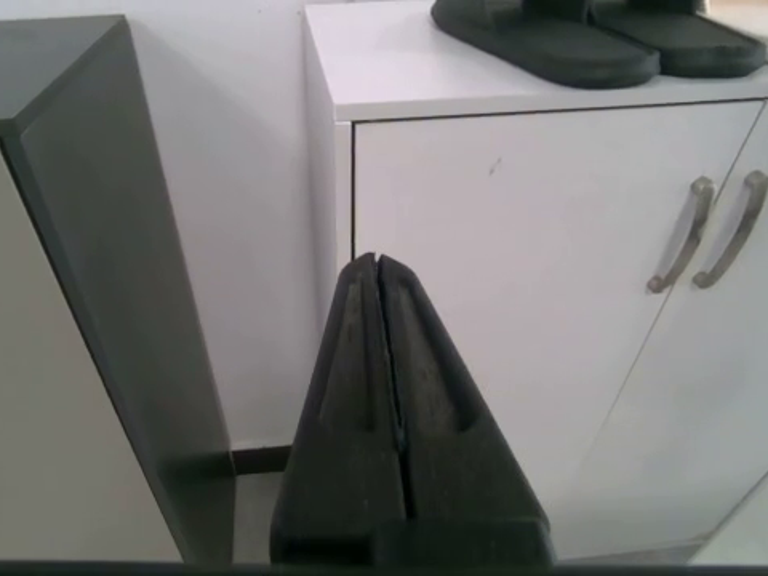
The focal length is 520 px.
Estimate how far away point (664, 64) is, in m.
0.341
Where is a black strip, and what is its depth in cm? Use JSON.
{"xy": [260, 461], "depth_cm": 93.6}
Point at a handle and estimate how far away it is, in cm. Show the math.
Pixel: (757, 181)
Opposite edges: (704, 288), (764, 175)
Span in pixels = sqrt((764 - 704)**2 + (288 - 175)**2) = 128 px
True span ~ 9.7 cm
Depth = focal length * true span / span in pixels = 520 * 9.7 / 128 = 39.4 cm
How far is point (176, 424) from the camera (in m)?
0.595
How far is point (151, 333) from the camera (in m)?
0.527
